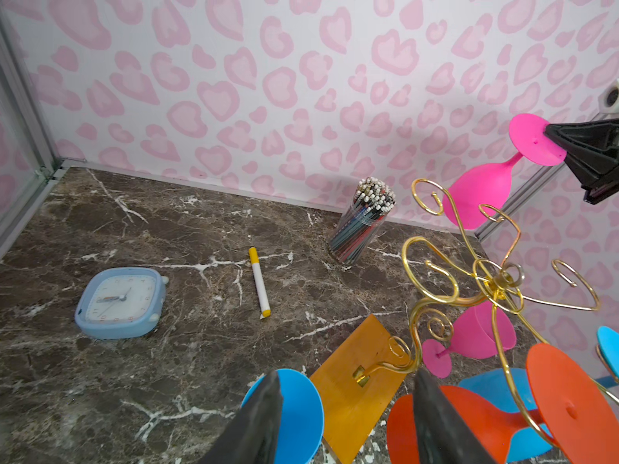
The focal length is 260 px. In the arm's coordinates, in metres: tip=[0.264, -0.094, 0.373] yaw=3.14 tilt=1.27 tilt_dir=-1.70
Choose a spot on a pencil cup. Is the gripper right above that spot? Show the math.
Pencil cup: pixel (362, 220)
Going straight down, the gripper lands: below the picture
Gap right in the picture ~ 0.136 m
Gap up in the picture ~ 0.359 m
Picture right, in the arm's axes = (cos(yaw), sin(yaw)) = (cos(3.14), sin(3.14)) = (-1.000, 0.002)
Picture up, in the arm's axes = (-sin(yaw), cos(yaw)) = (-0.002, -1.000)
Move = gap right * picture right + gap up * picture up = 0.136 * (-1.000, 0.002) + 0.359 * (-0.002, -1.000) = (-0.137, -0.359) m
Target = tip + move = (0.264, -0.094) + (-0.137, -0.359) = (0.127, -0.453) m
Distance to move = sqrt((-0.137)**2 + (-0.359)**2) = 0.384 m
Lined up (within 0.02 m)? 0.384 >= 0.02, so no
